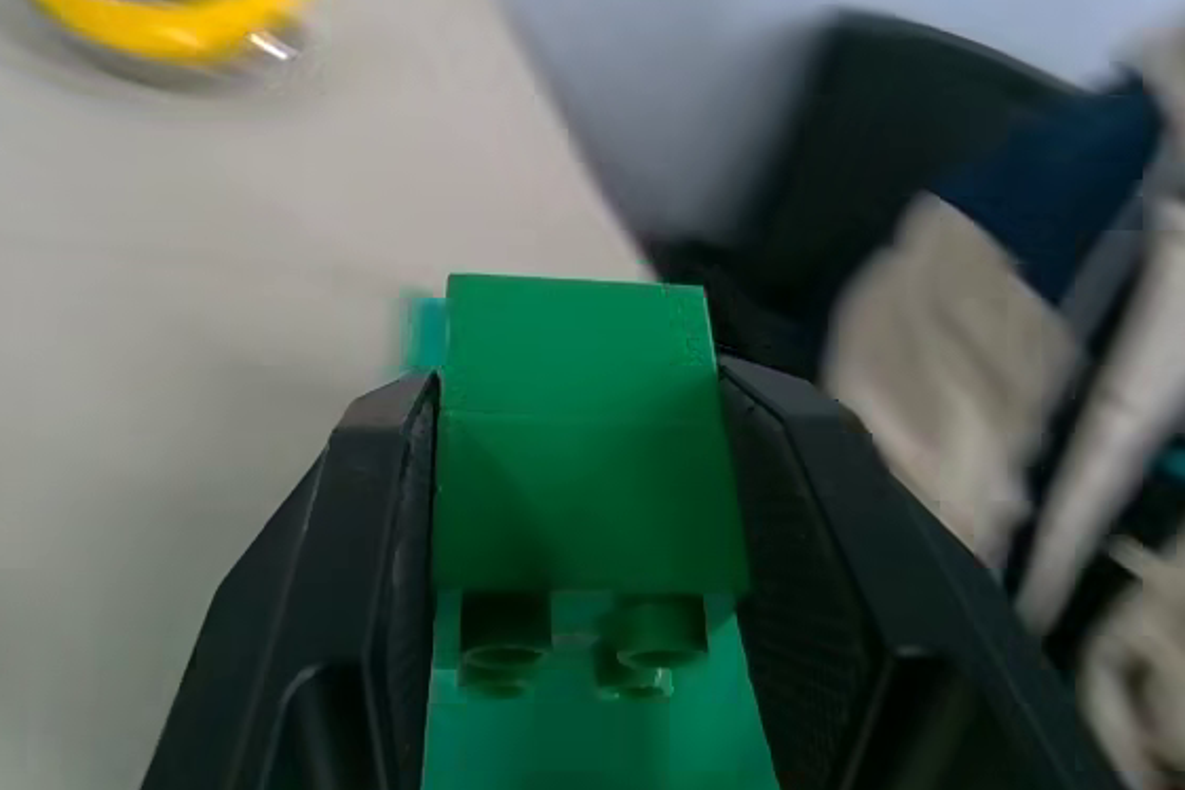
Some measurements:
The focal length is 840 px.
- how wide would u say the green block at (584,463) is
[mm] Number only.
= 30
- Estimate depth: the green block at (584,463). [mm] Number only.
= 88
